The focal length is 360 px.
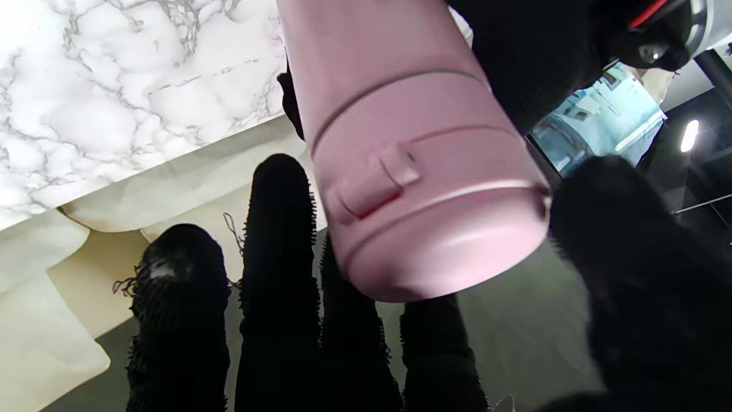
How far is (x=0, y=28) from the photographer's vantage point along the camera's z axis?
19.1 centimetres

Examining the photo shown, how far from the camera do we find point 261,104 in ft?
1.556

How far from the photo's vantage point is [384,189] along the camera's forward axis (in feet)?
0.286

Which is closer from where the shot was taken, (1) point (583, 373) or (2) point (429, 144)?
(2) point (429, 144)

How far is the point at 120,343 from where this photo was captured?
45.1 centimetres

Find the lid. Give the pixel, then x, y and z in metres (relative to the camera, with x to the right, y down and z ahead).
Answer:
(429, 231), at (0.015, 0.006, 0.084)

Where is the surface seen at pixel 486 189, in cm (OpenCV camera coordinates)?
(2.8, -0.4, 8.5)

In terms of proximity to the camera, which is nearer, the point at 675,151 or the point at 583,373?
the point at 583,373

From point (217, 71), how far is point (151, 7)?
0.355ft

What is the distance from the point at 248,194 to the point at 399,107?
596 millimetres

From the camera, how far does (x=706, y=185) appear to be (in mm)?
3697

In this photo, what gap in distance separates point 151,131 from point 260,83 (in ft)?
0.446

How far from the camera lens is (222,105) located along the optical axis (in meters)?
0.416

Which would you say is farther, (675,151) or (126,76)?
(675,151)

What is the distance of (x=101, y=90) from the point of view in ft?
0.911

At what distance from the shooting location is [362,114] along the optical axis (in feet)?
0.319

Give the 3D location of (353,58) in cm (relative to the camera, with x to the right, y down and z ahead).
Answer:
(-0.4, -4.3, 10.5)

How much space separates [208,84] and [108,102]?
0.315 ft
